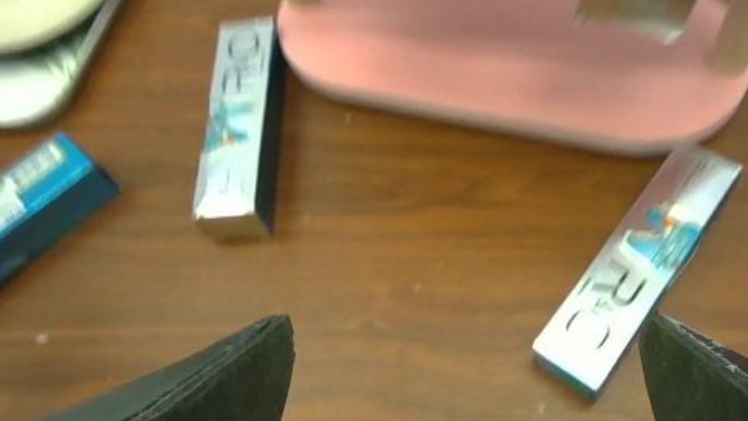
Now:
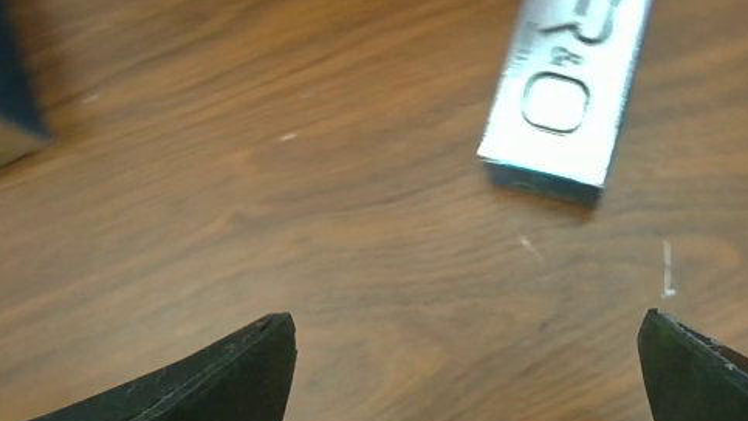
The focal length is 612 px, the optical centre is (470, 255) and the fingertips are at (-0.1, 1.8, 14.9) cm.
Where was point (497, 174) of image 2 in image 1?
[538, 359]
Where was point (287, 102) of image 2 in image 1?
[424, 265]
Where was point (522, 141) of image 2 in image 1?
[559, 344]
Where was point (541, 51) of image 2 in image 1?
[590, 296]
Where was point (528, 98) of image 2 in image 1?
[573, 321]
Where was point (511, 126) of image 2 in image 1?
[556, 332]
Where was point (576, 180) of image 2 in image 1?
[582, 382]
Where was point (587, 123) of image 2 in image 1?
[602, 348]
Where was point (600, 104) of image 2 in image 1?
[613, 340]
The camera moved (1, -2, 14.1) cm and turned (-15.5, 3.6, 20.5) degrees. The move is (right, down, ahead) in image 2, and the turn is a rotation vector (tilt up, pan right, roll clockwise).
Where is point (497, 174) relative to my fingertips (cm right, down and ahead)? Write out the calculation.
Same point in image 1: (538, 359)
Lens distortion: small
Without the rotation = (538, 359) rotated by (15.5, -3.6, -20.5) degrees = (502, 172)
Shift in x = 502 - 497 = 5 px, too small to triangulate
Depth: about 24.8 cm
Right of the camera = (x - centre x) * depth / focal length = (497 - 470) * 24.8 / 612 = 1.1 cm
Down from the camera = (y - centre y) * depth / focal length = (174 - 255) * 24.8 / 612 = -3.3 cm
Offset = (right, down, depth) - fingertips = (1.1, -3.3, 24.8) - (-0.1, 1.8, 14.9) = (1.2, -5.1, 9.9) cm
Between the fingers? no
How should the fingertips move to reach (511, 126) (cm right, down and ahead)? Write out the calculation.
Same point in image 1: (556, 332)
Lens distortion: small, but the point shifts too little to triangulate reliably
Depth: about 23.1 cm
Right of the camera = (x - centre x) * depth / focal length = (511 - 470) * 23.1 / 612 = 1.5 cm
Down from the camera = (y - centre y) * depth / focal length = (126 - 255) * 23.1 / 612 = -4.9 cm
Offset = (right, down, depth) - fingertips = (1.5, -4.9, 23.1) - (-0.1, 1.8, 14.9) = (1.6, -6.7, 8.2) cm
Between the fingers? no
